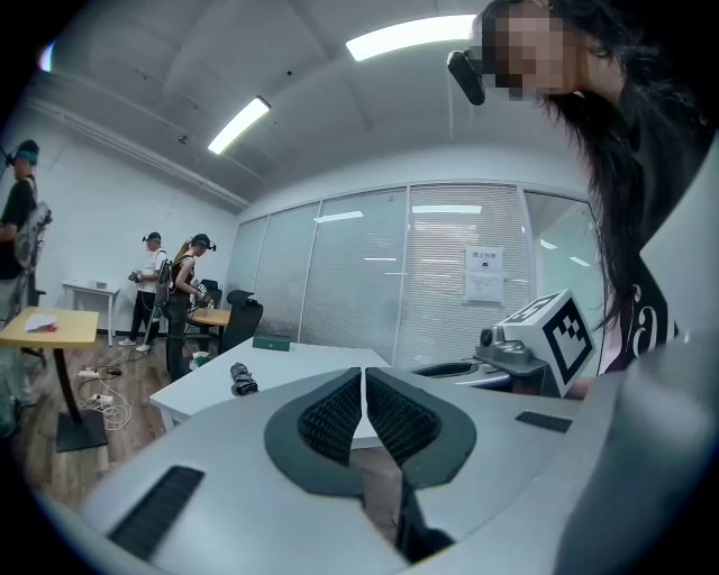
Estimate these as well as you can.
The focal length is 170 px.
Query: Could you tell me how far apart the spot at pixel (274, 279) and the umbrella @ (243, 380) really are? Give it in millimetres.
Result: Estimated: 1802 mm.
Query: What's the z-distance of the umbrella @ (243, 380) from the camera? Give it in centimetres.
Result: That's 47.4 cm.
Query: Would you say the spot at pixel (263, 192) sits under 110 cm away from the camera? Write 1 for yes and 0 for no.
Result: 0
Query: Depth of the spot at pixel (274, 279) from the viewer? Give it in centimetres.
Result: Depth: 207.6 cm.
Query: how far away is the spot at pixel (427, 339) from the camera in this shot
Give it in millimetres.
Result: About 1266 mm from the camera.
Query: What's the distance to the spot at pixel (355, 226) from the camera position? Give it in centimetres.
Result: About 170.4 cm from the camera.
